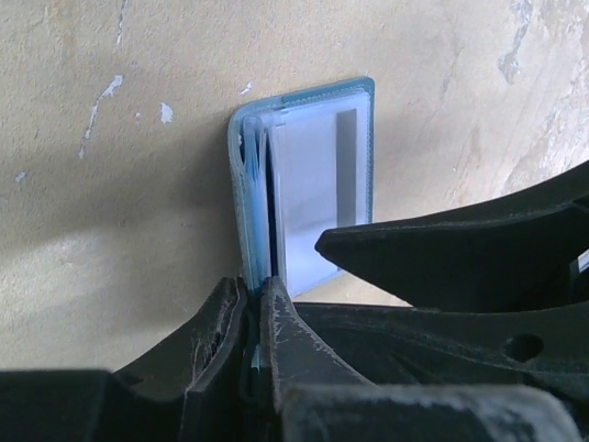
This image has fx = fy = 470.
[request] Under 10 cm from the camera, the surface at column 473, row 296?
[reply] No
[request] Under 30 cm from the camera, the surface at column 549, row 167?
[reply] No
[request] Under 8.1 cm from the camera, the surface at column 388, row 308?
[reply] No
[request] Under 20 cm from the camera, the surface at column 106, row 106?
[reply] Yes
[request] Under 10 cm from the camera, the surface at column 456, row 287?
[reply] No
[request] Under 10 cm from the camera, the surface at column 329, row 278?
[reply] No
